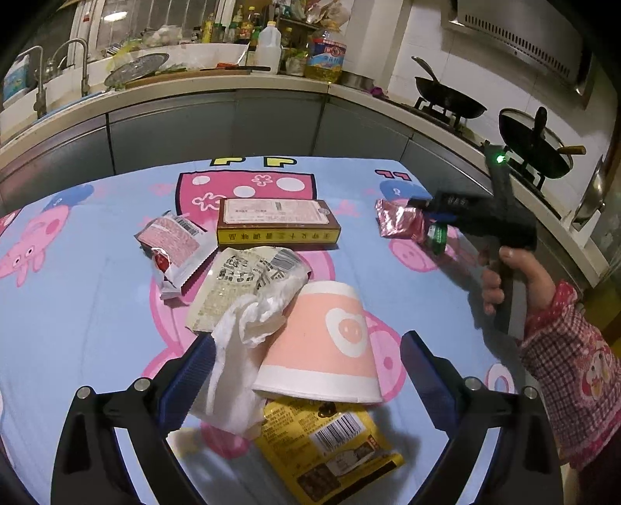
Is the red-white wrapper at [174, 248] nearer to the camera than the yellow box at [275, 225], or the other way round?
the red-white wrapper

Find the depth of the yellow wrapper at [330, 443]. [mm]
136 mm

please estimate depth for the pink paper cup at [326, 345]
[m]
0.142 m

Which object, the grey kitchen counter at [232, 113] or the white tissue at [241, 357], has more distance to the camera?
the grey kitchen counter

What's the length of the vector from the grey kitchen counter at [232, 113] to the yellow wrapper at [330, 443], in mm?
791 mm

